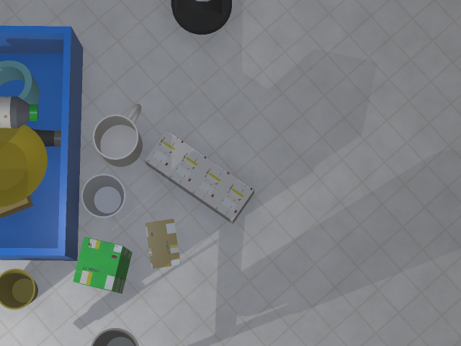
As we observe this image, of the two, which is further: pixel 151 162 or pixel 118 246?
pixel 151 162

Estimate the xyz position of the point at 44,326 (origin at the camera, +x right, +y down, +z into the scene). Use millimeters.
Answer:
(-341, 280, 2282)

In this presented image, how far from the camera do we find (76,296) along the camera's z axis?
2288 mm

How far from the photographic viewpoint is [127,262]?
7.405ft

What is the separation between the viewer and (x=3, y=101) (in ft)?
7.093

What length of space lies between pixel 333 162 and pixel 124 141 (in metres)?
0.390

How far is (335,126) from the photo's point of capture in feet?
7.627

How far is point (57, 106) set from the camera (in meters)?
2.329

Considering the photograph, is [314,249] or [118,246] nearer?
[118,246]

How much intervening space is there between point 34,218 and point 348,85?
634 mm

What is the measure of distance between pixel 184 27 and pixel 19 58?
31.7 cm

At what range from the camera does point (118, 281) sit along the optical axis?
85.36 inches

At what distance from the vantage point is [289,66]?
2339 millimetres

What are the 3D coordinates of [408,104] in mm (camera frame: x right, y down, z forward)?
(333, -129, 2329)

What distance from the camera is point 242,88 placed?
2334mm

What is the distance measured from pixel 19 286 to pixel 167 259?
27.5 cm

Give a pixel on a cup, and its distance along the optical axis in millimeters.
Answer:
(16, 289), 2286 millimeters
